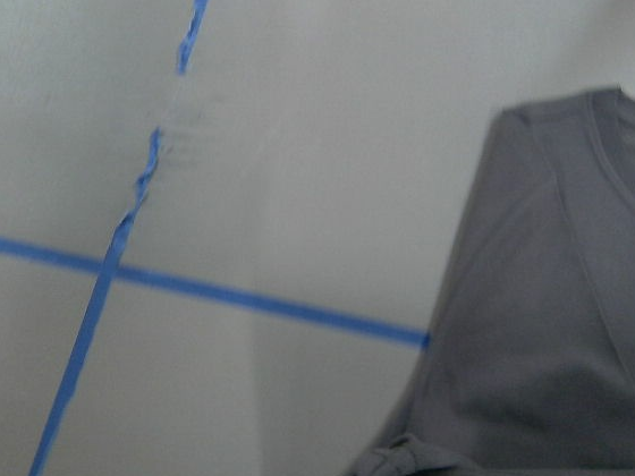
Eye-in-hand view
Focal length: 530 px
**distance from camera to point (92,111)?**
Somewhere near 369 millimetres.

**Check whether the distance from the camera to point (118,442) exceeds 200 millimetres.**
yes

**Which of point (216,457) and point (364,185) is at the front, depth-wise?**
Going with point (216,457).

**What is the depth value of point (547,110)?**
Close to 378 millimetres.

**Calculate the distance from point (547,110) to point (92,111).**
Best guess: 323 millimetres.

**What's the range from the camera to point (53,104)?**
It's roughly 370 millimetres from the lens.

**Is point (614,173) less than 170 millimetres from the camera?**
no

